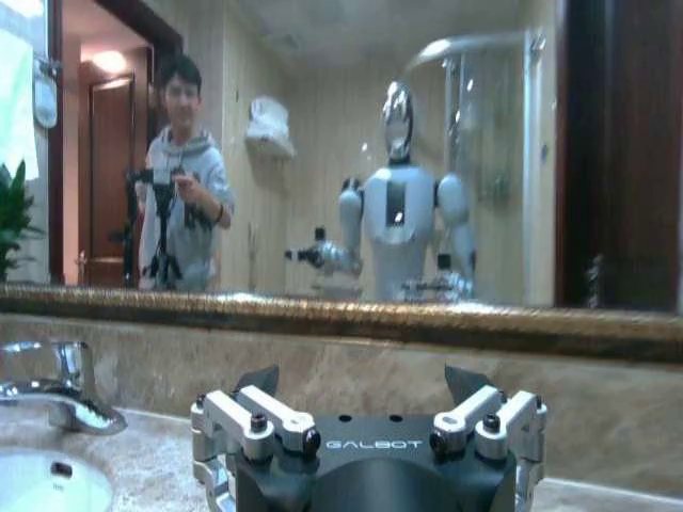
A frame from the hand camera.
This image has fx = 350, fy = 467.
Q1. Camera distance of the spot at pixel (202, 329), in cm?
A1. 62.9 cm

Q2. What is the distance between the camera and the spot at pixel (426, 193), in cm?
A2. 134.6 cm

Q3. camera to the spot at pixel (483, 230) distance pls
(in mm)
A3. 2277 mm

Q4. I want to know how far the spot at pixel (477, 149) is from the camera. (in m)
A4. 2.305 m

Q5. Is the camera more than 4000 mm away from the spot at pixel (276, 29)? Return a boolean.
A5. False

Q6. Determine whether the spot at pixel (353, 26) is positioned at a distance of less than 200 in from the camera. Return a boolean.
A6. True

